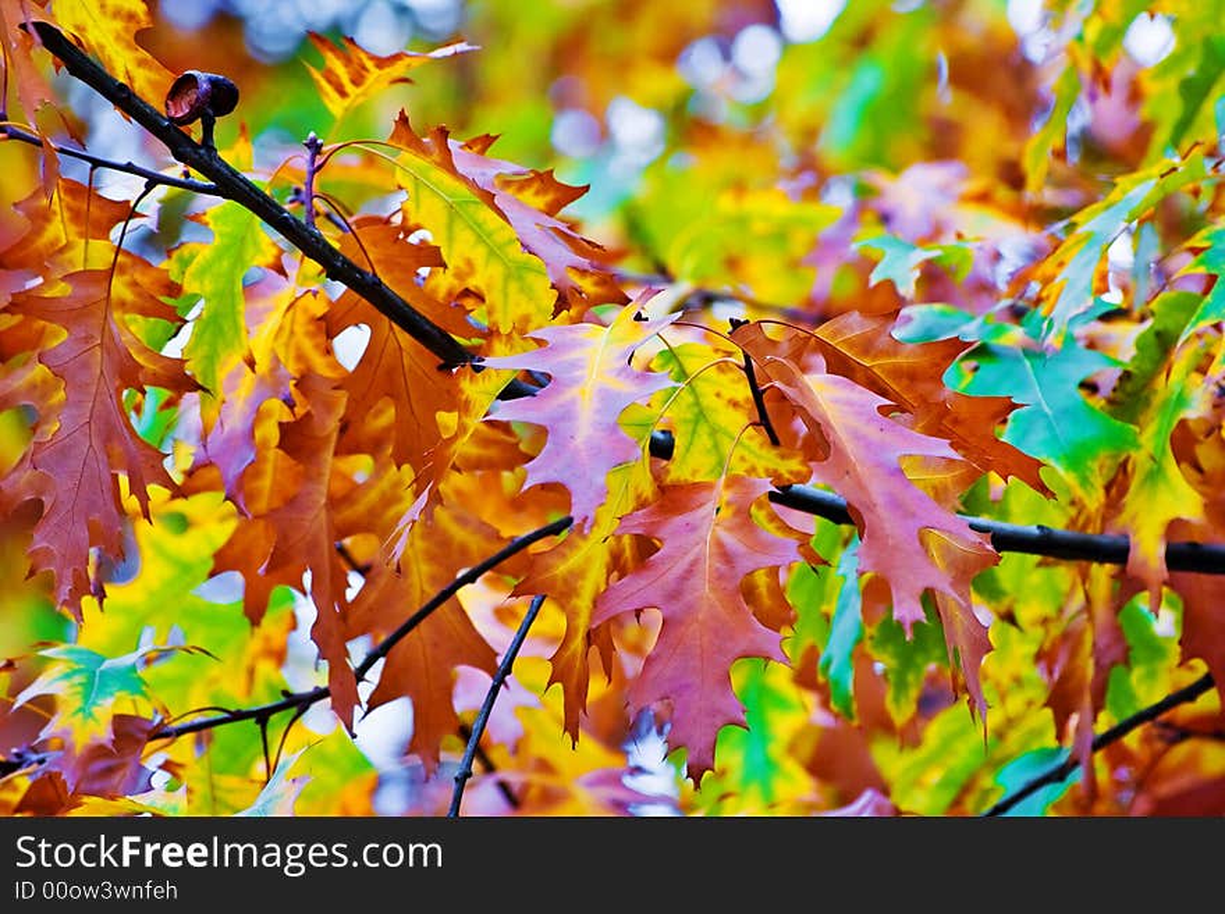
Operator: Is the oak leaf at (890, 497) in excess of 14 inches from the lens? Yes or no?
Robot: yes
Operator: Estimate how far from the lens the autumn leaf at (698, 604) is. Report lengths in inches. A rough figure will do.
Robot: 29
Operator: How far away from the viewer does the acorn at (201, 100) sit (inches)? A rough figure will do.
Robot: 30
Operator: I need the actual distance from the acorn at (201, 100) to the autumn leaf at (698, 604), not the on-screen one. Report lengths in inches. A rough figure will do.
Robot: 11
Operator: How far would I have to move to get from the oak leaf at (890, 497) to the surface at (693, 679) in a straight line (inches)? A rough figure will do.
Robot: 4
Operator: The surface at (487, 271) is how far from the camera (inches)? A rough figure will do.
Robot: 34
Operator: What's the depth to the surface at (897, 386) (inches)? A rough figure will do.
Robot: 33
